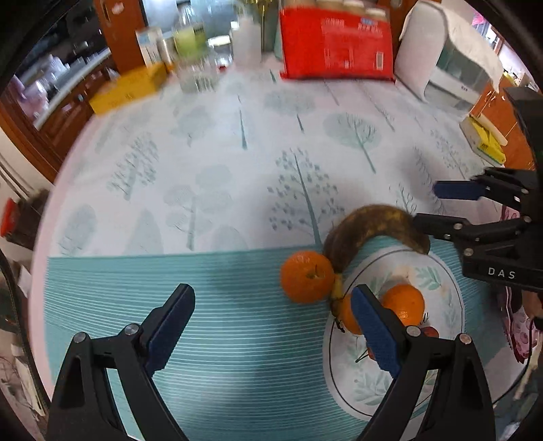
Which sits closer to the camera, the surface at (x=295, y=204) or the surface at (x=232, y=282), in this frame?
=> surface at (x=232, y=282)
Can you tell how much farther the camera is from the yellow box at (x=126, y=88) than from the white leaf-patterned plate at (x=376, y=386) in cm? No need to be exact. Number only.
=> 14
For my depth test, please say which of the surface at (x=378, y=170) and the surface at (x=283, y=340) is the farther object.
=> surface at (x=378, y=170)
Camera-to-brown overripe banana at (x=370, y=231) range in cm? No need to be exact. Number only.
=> 18
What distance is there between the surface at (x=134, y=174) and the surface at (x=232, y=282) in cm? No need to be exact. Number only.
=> 20
